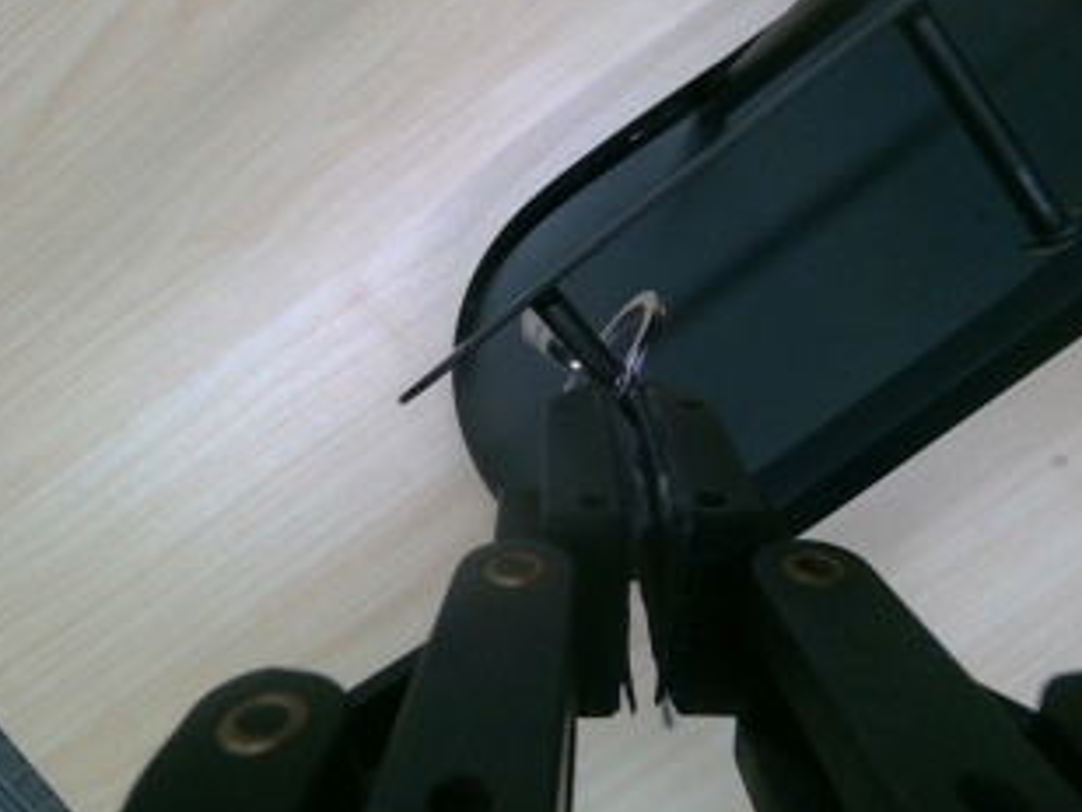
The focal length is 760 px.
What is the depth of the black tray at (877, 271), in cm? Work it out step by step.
Physical size: about 16.1 cm
Opposite edges: (716, 67), (965, 410)
Size in the image = sqrt((965 - 716)^2 + (410 - 67)^2) = 424 px
Distance = focal length * physical size / size in the image = 760 * 16.1 / 424 = 28.9 cm
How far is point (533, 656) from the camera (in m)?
0.06
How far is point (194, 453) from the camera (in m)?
0.29
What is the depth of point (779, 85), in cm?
27.9
